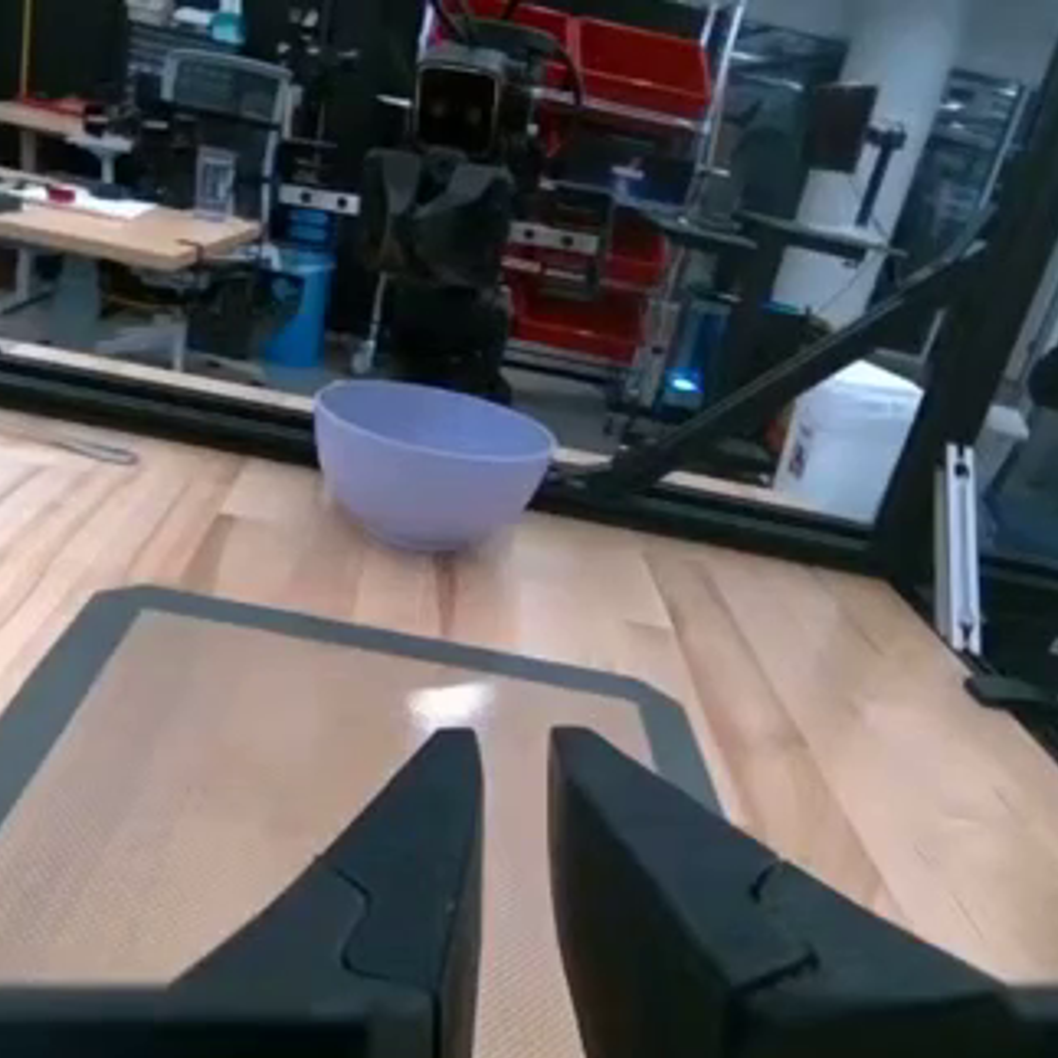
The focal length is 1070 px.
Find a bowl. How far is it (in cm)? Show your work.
Location: (434, 456)
Edge pixels: (320, 446), (531, 493)
Size in pixels = √((531 - 320)² + (493 - 446)²) = 216 px
True size ≈ 12.9 cm
Depth = focal length × true size / size in pixels = 1070 × 12.9 / 216 = 63.9 cm
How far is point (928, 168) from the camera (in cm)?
348.4
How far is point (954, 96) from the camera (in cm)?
346.1
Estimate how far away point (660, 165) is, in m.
3.514
